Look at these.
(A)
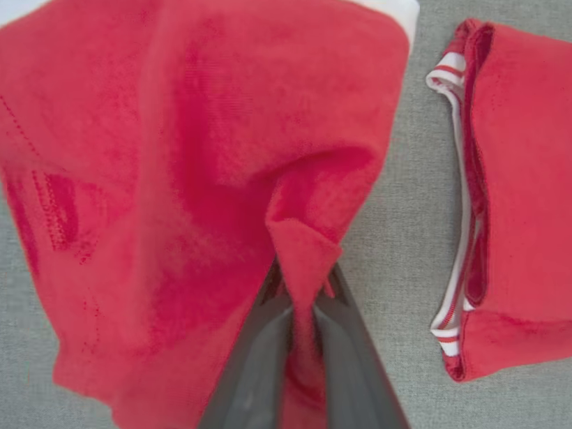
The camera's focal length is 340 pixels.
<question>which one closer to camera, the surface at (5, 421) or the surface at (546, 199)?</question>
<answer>surface at (546, 199)</answer>
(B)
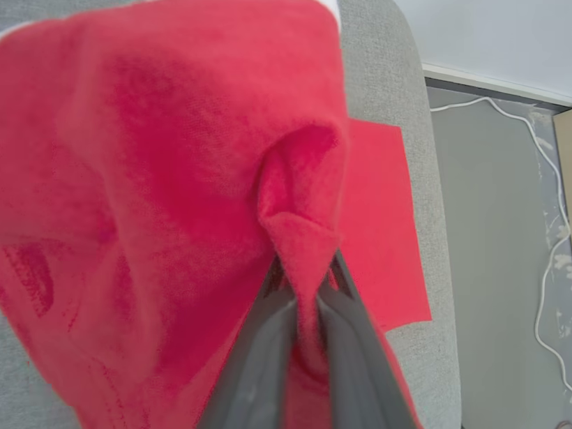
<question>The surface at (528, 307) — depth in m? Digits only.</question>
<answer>0.788</answer>
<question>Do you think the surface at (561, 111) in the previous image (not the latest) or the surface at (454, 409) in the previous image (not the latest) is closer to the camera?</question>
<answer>surface at (561, 111) in the previous image (not the latest)</answer>
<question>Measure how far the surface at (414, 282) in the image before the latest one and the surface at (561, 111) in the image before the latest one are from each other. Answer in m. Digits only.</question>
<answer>0.115</answer>
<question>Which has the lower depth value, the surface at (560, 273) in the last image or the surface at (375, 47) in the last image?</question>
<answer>surface at (375, 47) in the last image</answer>
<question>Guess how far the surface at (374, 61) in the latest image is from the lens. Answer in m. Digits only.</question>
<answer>0.303</answer>
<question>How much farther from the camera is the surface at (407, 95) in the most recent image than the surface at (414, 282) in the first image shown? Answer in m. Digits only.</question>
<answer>0.125</answer>
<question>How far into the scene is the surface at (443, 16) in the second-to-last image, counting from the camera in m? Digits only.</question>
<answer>0.186</answer>
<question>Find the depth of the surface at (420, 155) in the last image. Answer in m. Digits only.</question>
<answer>0.300</answer>
